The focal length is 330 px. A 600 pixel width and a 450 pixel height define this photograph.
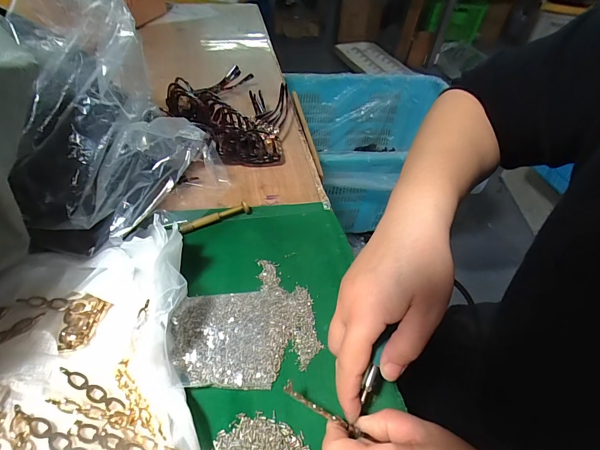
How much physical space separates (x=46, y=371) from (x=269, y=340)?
0.513 ft

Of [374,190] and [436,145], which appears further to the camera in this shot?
[374,190]

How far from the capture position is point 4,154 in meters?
0.23

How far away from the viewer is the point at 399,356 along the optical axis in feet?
0.69

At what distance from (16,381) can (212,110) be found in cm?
35.5

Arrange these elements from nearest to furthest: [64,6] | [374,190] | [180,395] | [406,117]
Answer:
[180,395]
[64,6]
[374,190]
[406,117]

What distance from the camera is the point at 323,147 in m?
1.32

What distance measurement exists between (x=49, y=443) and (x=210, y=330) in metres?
0.12

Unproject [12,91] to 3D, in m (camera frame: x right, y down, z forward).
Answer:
(-0.196, -0.091, 0.224)

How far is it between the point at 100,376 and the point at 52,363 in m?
0.03

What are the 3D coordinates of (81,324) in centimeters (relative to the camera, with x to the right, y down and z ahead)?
(-16.7, 7.7, 25.2)

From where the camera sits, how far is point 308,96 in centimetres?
113.2

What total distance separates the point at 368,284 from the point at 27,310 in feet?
0.84

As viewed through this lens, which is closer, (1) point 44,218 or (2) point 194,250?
(1) point 44,218

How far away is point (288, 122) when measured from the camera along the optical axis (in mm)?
534

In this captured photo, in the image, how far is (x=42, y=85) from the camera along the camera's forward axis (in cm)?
28.5

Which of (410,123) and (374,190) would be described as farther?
(410,123)

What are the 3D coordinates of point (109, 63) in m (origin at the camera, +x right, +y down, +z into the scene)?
(-0.189, -0.161, 0.327)

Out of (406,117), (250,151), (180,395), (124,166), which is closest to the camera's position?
(180,395)

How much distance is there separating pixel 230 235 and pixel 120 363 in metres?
0.16

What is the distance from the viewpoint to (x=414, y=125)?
1223 mm

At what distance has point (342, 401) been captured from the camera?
0.718 feet

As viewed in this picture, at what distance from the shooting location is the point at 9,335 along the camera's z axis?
0.781 ft
